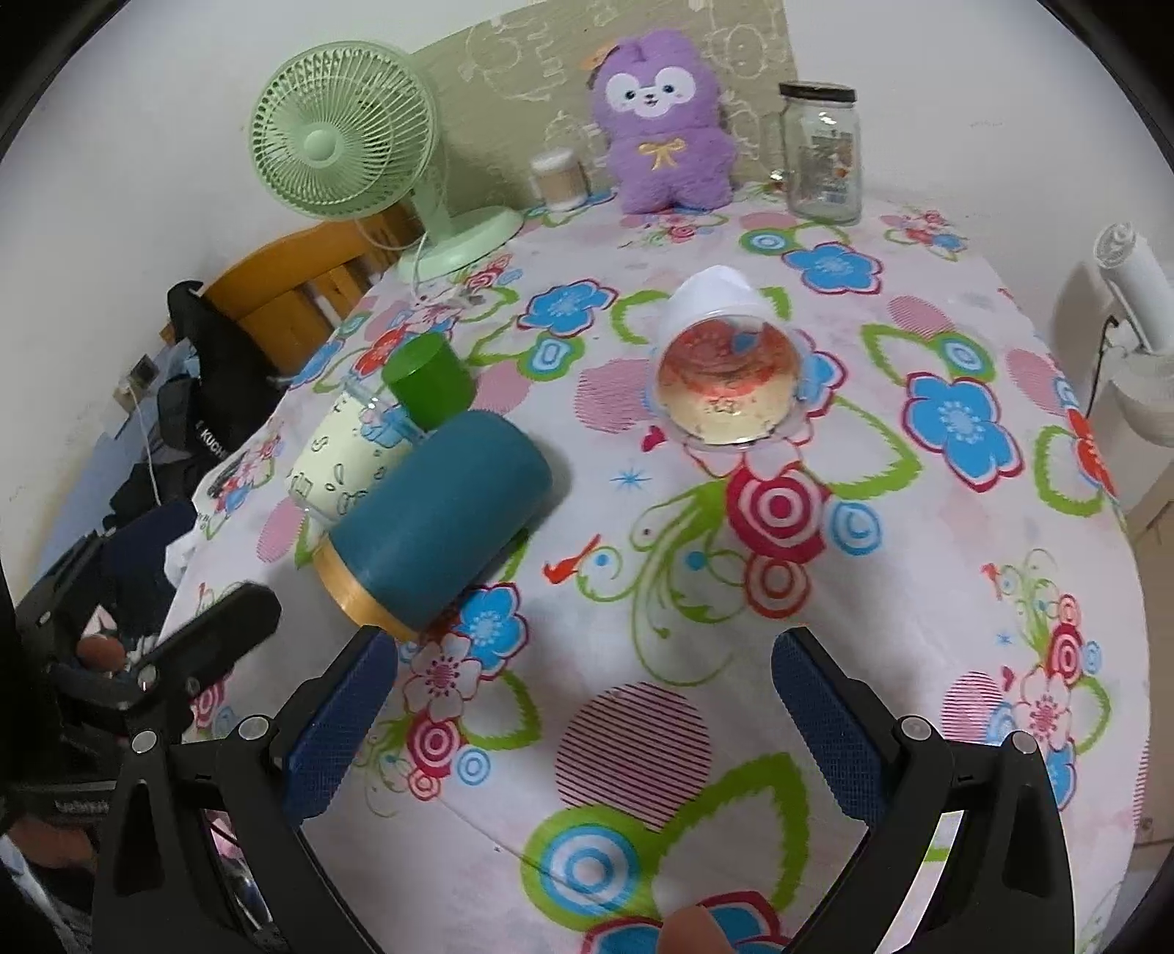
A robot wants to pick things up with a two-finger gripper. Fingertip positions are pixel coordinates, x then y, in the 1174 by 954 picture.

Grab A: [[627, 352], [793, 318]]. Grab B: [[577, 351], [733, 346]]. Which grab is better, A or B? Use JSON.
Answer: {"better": "A", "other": "finger_hits_object"}

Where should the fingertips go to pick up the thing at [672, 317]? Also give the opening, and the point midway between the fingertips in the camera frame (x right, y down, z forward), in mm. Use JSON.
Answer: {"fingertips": [[643, 341], [804, 338]], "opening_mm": 80, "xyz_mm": [67, -79, 200]}

